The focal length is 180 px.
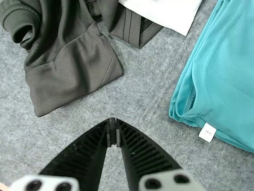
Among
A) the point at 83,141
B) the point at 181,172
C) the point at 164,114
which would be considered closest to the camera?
the point at 181,172

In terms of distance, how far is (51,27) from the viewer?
17.3cm

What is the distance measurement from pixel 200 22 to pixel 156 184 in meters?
0.169

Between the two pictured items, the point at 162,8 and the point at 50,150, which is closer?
the point at 162,8

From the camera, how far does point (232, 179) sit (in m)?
0.207

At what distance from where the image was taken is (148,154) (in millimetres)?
94

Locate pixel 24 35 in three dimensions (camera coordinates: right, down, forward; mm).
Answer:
(-90, -54, 168)

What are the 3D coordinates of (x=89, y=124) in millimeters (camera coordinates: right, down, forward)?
(-37, 36, 209)

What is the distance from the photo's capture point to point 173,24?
0.603 feet

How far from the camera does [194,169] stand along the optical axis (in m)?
0.208

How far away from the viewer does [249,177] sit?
0.206 meters

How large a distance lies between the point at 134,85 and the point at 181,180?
0.131m

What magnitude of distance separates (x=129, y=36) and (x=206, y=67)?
8.0 cm

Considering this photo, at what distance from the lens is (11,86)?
0.678 feet

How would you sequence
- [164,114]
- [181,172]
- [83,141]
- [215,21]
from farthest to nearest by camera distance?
[164,114] > [215,21] > [83,141] > [181,172]

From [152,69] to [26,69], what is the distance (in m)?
0.126

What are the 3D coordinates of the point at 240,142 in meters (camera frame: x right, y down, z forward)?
(0.121, 0.049, 0.184)

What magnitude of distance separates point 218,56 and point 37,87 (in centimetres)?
17.6

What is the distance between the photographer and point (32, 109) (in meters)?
0.209

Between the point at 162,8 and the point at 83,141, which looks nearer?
the point at 83,141

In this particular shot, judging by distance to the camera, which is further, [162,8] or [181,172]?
[162,8]

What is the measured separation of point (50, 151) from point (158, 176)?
175 mm

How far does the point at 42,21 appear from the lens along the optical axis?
165mm
